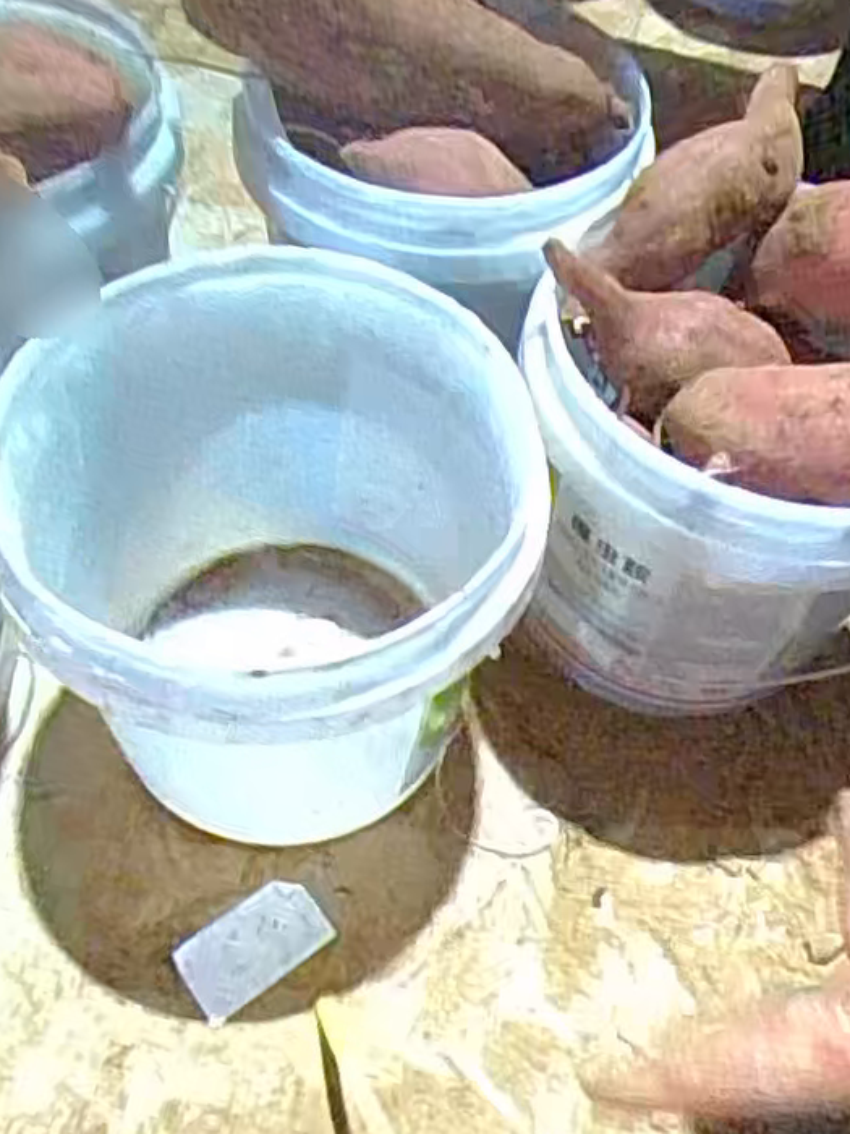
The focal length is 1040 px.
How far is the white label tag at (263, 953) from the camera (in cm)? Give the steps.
Edges: (189, 992), (316, 900)
Real size ≈ 6.9 cm
Apparent size = √((316 - 189)² + (992 - 900)²) = 157 px
Distance = focal length · real size / apparent size = 1040 · 6.9 / 157 = 45.7 cm
